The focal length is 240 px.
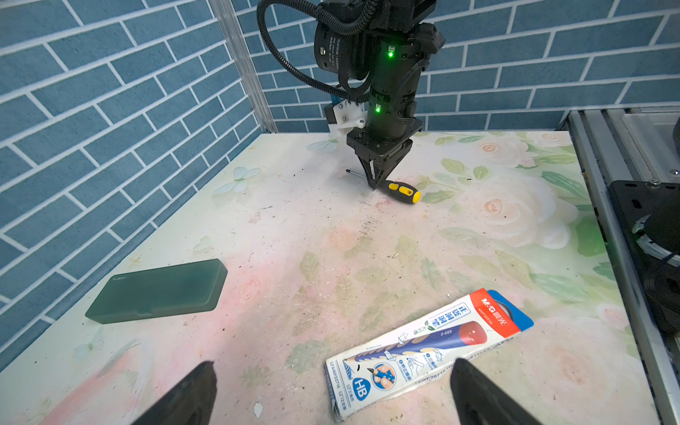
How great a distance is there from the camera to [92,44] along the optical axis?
0.39 meters

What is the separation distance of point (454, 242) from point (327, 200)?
0.21 meters

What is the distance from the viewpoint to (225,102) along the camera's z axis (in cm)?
62.2

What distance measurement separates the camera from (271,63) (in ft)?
2.07

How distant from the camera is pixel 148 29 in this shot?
449 millimetres

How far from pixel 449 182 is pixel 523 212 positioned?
0.11 meters

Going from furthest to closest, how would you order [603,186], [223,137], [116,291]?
[223,137], [116,291], [603,186]

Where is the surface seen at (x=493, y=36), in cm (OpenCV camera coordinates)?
(27.7, -30.2, 41.4)

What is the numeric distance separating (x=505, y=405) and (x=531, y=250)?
289 millimetres

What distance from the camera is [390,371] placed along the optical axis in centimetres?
22.3

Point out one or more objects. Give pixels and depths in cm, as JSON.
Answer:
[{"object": "table", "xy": [331, 239], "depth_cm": 36.1}, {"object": "box", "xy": [427, 350], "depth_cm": 22.8}]

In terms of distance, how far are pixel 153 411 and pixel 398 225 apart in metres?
0.32

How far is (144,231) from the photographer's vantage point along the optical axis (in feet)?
1.66

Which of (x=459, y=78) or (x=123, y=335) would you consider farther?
(x=459, y=78)

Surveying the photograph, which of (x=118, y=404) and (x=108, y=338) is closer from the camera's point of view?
(x=118, y=404)

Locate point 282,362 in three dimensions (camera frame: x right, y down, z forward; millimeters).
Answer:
(-57, 144, 260)

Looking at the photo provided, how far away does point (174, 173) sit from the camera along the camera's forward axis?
53.9cm

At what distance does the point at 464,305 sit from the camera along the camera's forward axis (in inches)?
9.62
